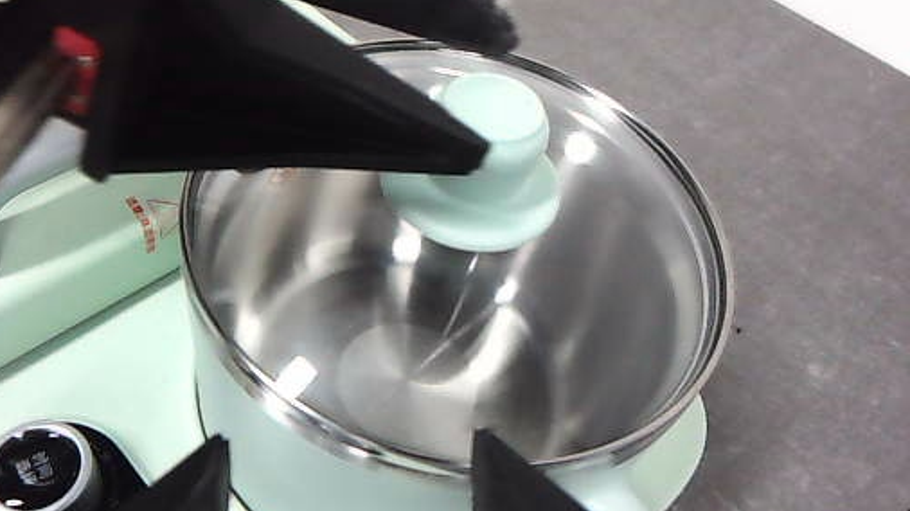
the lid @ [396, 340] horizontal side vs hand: right
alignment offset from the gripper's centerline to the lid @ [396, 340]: right: 1.8 cm and down: 6.8 cm
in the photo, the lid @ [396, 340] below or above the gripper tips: above
